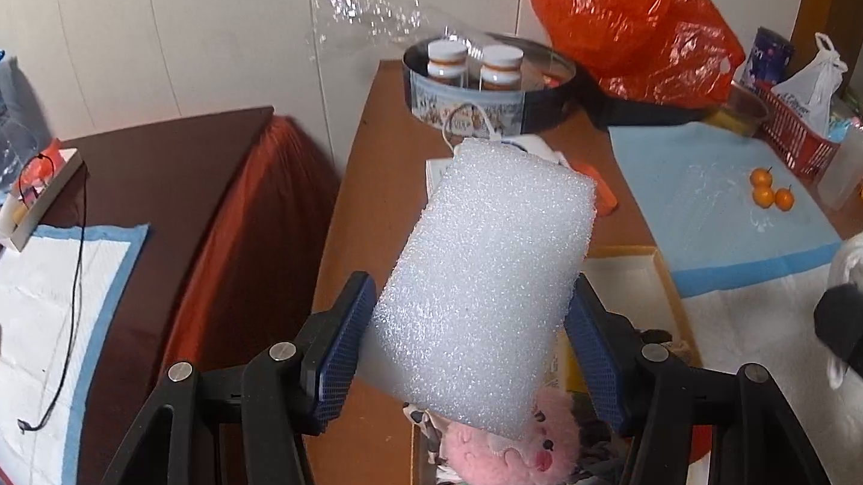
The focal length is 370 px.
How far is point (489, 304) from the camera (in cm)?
9.9
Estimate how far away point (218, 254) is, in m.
0.424
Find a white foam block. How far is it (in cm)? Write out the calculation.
Pixel: (489, 280)
Edges: (399, 256), (566, 311)
Span in pixels = sqrt((566 - 399)^2 + (311 - 256)^2) = 176 px
Actual span ≈ 5.1 cm
Distance from the camera = focal length * actual span / span in pixels = 370 * 5.1 / 176 = 10.7 cm
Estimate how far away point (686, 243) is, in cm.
35.7
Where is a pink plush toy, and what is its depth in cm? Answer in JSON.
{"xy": [514, 455], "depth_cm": 15.1}
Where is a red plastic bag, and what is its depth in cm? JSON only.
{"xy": [634, 27], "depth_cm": 42.8}
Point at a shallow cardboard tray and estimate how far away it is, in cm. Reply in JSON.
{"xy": [667, 280], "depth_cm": 28.5}
